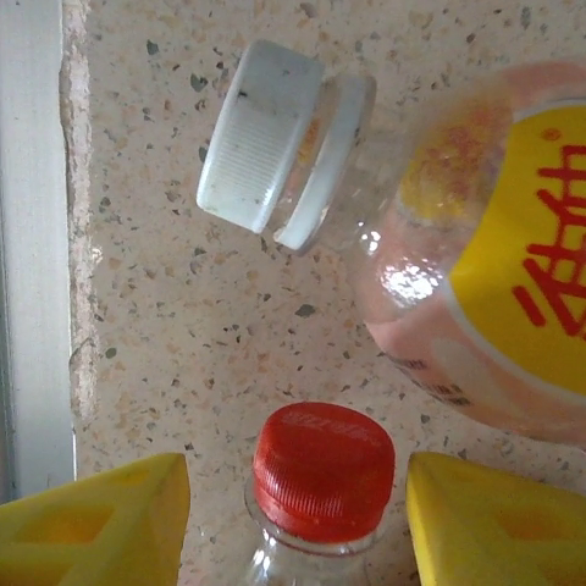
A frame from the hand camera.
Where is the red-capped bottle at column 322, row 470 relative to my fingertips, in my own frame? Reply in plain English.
Approximately 0.5 centimeters to the right, 0.2 centimeters up and 0.1 centimeters back.
